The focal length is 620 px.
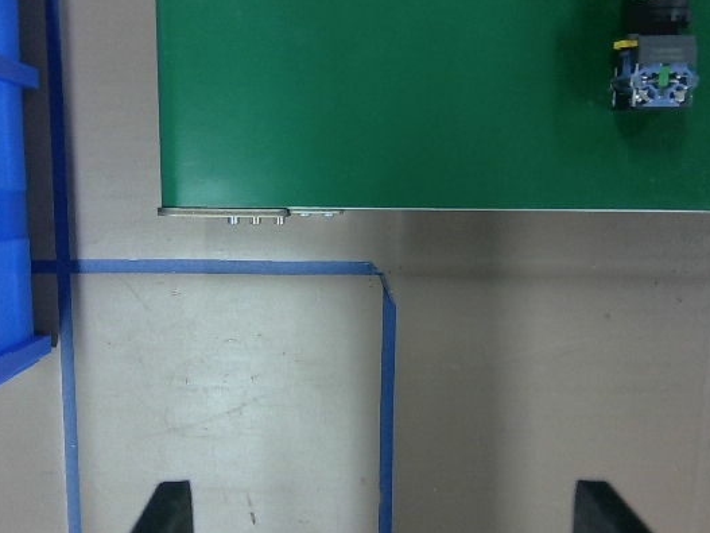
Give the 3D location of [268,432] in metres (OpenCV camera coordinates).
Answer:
(-0.065, 0.126, 0.472)

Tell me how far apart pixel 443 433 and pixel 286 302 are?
0.155 metres

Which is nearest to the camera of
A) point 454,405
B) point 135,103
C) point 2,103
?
point 2,103

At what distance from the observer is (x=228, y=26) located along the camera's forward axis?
36.9 cm

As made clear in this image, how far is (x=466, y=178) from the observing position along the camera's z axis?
380mm

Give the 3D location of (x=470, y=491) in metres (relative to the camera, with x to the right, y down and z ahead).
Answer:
(0.089, 0.172, 0.480)

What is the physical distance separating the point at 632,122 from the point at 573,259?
0.115 m

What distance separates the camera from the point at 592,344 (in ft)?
1.532

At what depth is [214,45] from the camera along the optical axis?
37.0cm

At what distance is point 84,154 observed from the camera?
17.52 inches

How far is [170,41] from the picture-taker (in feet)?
1.213

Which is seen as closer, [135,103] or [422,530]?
[135,103]

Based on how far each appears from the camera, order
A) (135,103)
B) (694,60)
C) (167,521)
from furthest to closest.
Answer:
(135,103)
(694,60)
(167,521)

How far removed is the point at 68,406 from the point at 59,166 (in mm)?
180

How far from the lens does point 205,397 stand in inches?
18.44

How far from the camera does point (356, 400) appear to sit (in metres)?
0.470

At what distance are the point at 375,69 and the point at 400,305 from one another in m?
0.172

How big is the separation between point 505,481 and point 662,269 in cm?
19.6

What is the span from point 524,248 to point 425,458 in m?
0.174

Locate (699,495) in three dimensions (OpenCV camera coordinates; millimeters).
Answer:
(264, 175, 483)

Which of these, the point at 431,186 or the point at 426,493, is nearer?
the point at 431,186

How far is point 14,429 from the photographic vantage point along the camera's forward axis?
0.469 m

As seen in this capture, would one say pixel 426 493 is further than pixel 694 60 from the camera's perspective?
Yes
